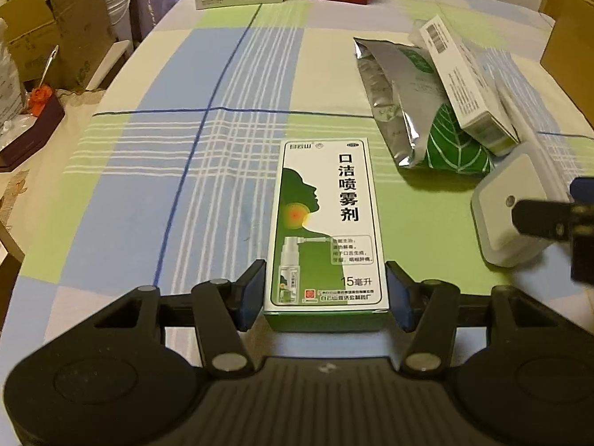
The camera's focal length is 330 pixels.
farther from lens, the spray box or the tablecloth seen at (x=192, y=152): The tablecloth
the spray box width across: 0.052 meters
